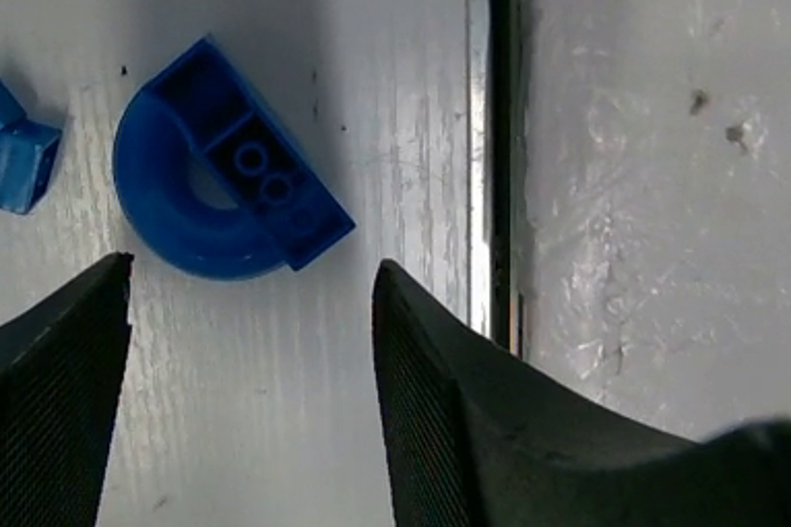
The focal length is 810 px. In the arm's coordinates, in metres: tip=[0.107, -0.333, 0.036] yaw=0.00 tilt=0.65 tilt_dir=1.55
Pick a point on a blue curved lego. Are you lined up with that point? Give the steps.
Blue curved lego: at (222, 191)
Spot straight below the gripper: (250, 243)
Offset right in the image ≈ -0.006 m
Offset up in the image ≈ 0.010 m
Image right, in the arm's axes = (cos(yaw), sin(yaw)) = (cos(0.00), sin(0.00)) = (1.000, 0.000)
Image up, in the arm's axes = (-sin(yaw), cos(yaw)) = (0.000, 1.000)
Move = offset right × image right + offset up × image up = -0.006 × (1.000, 0.000) + 0.010 × (0.000, 1.000) = (-0.006, 0.010) m
New position = tip + move = (0.107, -0.333) + (-0.006, 0.010) = (0.101, -0.323) m
Length of the move = √((-0.006)² + 0.010²) = 0.012 m
Lined up (within 0.02 m)? 0.012 < 0.02, so yes
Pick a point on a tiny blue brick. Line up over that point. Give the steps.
Tiny blue brick: at (5, 147)
Spot straight below the gripper: (250, 243)
Offset right in the image ≈ -0.050 m
Offset up in the image ≈ 0.019 m
Image right, in the arm's axes = (cos(yaw), sin(yaw)) = (cos(0.00), sin(0.00)) = (1.000, 0.000)
Image up, in the arm's axes = (-sin(yaw), cos(yaw)) = (0.000, 1.000)
Move = offset right × image right + offset up × image up = -0.050 × (1.000, 0.000) + 0.019 × (0.000, 1.000) = (-0.050, 0.019) m
New position = tip + move = (0.107, -0.333) + (-0.050, 0.019) = (0.057, -0.314) m
Length of the move = √((-0.050)² + 0.019²) = 0.053 m
Lined up already (within 0.02 m)? 0.053 ≥ 0.02, so no
